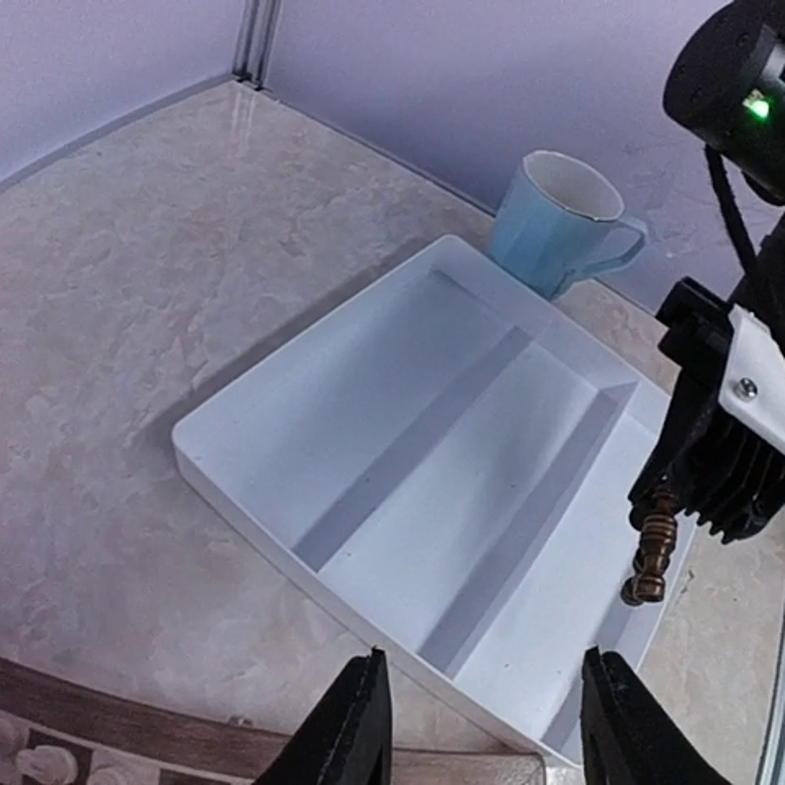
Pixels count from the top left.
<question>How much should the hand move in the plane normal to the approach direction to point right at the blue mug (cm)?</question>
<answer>5.7 cm right and 3.2 cm up.</answer>
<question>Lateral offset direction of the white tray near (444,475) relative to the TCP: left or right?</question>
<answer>Left, as far as I can tell.</answer>
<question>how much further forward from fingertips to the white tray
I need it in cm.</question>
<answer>Something like 22.6 cm.</answer>
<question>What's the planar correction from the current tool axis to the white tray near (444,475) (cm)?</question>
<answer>Shift 2.0 cm left and 10.9 cm down.</answer>
